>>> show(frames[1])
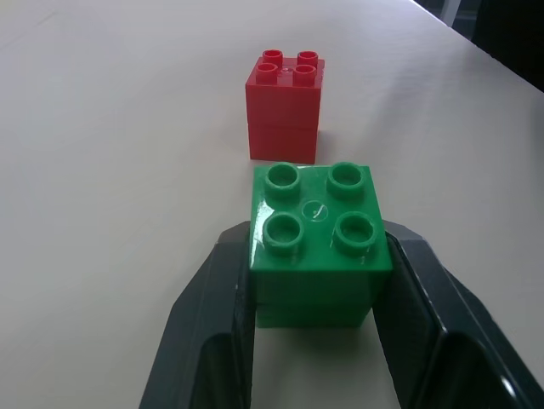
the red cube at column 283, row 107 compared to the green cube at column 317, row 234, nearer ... The green cube.
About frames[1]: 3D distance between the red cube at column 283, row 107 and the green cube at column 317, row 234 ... 8.2 cm.
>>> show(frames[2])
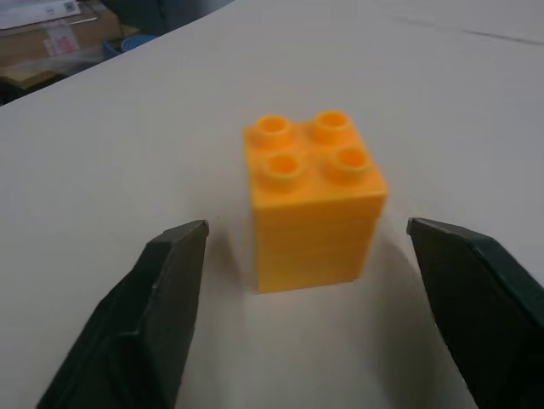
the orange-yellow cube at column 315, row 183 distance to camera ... 8.0 cm.
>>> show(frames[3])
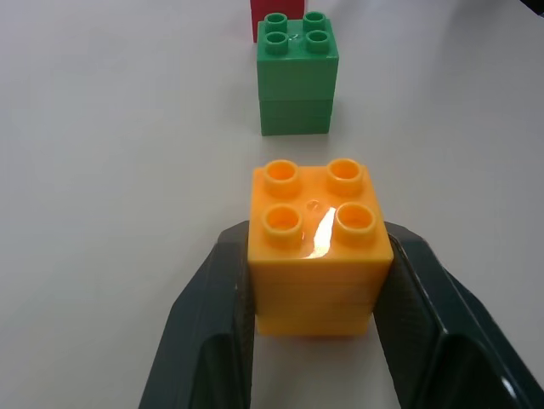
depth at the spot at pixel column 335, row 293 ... 7.9 cm.
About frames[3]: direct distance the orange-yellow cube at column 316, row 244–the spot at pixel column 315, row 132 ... 9.3 cm.
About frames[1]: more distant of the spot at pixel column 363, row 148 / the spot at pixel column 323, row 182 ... The spot at pixel column 363, row 148.
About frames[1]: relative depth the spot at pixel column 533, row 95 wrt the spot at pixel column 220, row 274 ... 14.3 cm.
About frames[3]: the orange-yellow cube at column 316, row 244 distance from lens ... 7.3 cm.
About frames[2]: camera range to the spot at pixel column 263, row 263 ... 8.8 cm.
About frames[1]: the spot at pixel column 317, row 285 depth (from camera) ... 7.7 cm.
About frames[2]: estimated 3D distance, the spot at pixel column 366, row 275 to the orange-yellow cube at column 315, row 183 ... 3.7 cm.
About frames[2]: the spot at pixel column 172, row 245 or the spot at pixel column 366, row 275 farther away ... The spot at pixel column 366, row 275.
